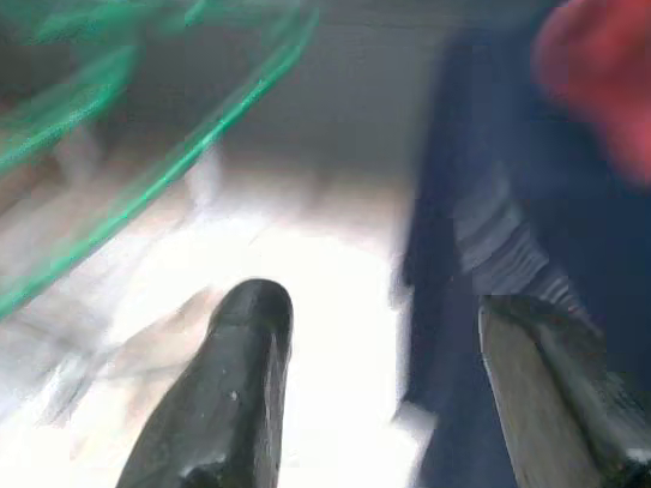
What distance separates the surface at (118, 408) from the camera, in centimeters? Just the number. 86.3
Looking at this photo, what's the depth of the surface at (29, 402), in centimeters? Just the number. 88.3
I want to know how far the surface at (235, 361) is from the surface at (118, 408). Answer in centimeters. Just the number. 91.3
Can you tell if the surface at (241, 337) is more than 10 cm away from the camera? nope
